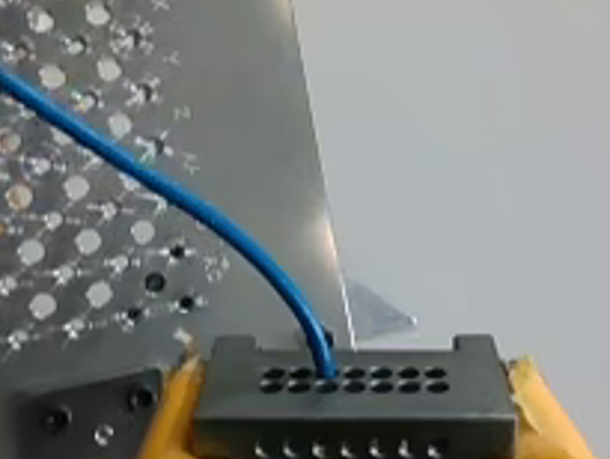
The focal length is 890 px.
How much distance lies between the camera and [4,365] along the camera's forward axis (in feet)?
1.064

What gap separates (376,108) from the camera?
1.025m

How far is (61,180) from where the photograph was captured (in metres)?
0.329

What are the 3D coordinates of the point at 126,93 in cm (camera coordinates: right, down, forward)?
(-6.5, -5.0, 33.4)

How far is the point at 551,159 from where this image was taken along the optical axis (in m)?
1.076

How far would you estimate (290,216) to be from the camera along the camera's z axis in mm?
348

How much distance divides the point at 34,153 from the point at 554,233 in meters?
0.845

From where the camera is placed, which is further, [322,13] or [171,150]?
[322,13]

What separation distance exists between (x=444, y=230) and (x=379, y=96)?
0.173m

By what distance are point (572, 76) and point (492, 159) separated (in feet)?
0.498

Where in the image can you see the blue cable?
(75, 132)

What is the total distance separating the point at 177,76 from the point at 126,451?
0.459 ft

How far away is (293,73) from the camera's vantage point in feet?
1.146

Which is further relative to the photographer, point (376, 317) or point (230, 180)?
point (376, 317)

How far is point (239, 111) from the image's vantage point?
1.128ft

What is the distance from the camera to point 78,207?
0.330 metres

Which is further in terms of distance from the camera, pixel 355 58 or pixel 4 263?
pixel 355 58

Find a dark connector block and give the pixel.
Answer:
[355,400]

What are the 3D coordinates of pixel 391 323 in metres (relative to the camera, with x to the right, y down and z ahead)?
(0.036, 0.040, 0.376)
